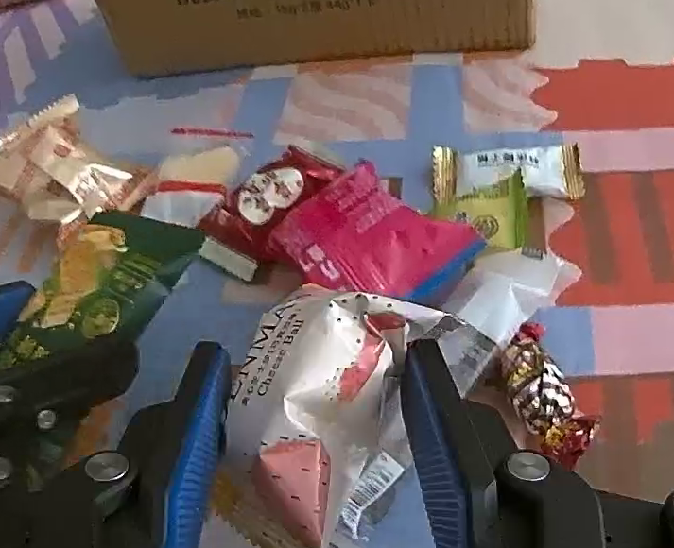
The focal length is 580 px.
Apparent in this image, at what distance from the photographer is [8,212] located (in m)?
0.27

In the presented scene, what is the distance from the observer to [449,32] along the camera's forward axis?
0.26 metres

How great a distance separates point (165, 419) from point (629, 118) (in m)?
0.22

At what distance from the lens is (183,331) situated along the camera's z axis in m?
0.20

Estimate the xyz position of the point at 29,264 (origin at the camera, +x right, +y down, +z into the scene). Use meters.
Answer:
(-0.140, -0.001, 0.242)

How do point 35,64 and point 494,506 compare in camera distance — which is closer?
point 494,506

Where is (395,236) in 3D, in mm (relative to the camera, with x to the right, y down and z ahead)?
(18, -11, 174)

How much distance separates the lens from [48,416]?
0.402ft

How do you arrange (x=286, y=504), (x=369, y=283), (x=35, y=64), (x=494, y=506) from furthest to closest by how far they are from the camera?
(x=35, y=64) → (x=369, y=283) → (x=286, y=504) → (x=494, y=506)

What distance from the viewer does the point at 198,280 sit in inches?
8.54

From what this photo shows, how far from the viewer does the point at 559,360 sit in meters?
0.17

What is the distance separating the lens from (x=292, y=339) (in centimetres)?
11.1

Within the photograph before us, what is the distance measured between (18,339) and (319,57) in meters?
0.21

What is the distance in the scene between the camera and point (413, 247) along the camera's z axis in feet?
0.57

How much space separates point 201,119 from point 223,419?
207 millimetres

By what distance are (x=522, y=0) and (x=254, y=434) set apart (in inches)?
8.98

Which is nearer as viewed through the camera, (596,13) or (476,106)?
(476,106)

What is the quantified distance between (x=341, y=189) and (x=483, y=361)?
0.07 meters

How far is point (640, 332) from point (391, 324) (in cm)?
9.8

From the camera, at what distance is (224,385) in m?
0.11

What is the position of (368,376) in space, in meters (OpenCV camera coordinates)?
(0.006, 0.020, 0.113)

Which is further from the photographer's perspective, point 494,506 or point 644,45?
point 644,45

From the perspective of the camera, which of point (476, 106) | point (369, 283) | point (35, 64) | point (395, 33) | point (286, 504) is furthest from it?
point (35, 64)
